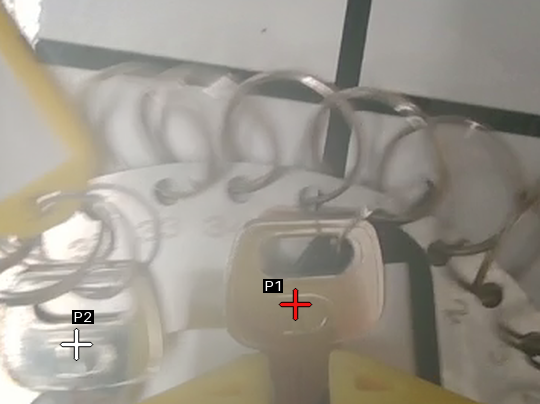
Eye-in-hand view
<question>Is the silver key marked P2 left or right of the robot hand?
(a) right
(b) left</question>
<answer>(b)</answer>
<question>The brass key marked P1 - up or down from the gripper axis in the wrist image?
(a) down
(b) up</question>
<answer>(b)</answer>
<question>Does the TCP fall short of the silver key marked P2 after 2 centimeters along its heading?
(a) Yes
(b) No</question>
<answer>(b)</answer>
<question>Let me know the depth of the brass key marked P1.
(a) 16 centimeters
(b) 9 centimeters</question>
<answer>(b)</answer>
